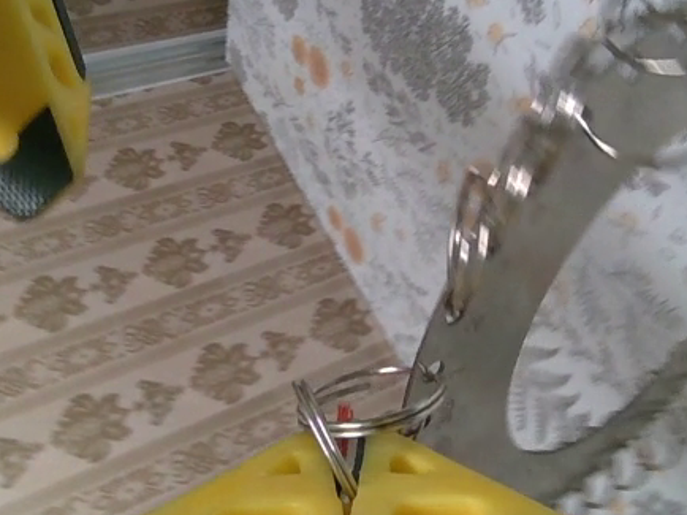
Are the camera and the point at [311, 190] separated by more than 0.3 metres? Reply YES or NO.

YES

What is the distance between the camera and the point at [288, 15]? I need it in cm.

60.0 centimetres

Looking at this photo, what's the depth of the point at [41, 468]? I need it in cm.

55.7 centimetres

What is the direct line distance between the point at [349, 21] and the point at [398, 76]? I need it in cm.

7.8 centimetres

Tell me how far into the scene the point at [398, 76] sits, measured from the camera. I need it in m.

0.469 metres

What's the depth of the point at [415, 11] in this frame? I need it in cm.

42.6 centimetres

